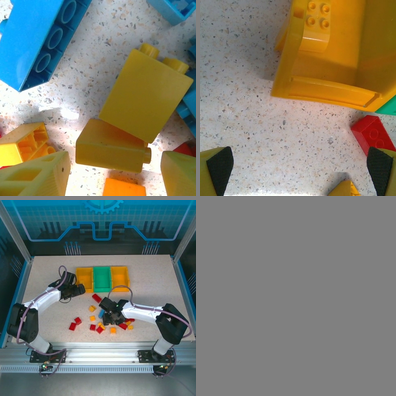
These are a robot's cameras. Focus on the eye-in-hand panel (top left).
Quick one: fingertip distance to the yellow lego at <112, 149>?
about 0.012 meters

